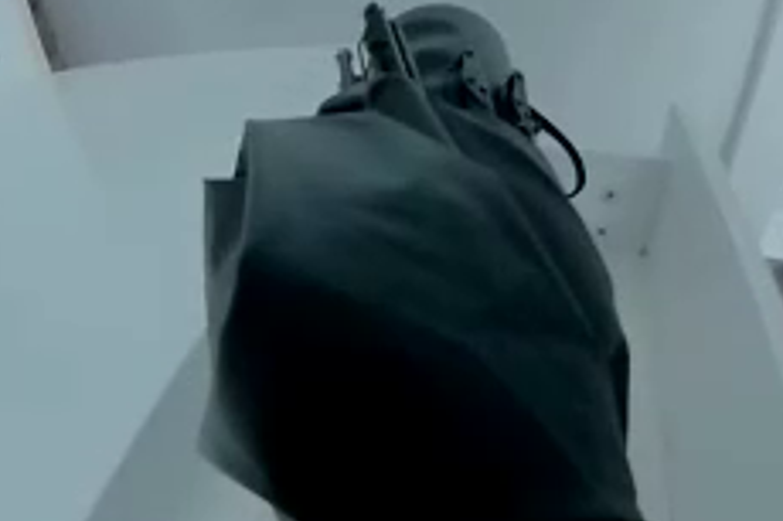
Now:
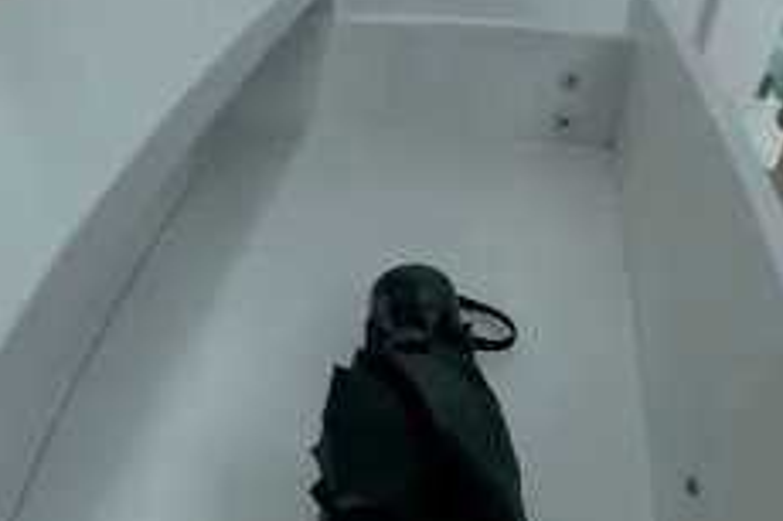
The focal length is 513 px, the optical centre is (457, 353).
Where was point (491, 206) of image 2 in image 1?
hidden
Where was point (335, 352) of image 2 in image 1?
hidden
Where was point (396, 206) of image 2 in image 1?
hidden
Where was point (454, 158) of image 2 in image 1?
hidden
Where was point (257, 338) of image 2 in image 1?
hidden
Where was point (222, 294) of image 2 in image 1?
hidden
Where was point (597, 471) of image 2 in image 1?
out of view
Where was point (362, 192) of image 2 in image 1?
hidden
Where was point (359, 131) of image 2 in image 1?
hidden
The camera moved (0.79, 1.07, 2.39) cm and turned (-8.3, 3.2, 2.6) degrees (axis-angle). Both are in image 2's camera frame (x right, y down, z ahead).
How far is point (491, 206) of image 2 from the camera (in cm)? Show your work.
Match in image 1: hidden, so can't triangulate
Depth by eye ~ 30.2 cm
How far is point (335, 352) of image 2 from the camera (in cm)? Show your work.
Match in image 1: hidden, so can't triangulate
Depth by eye ~ 24.0 cm
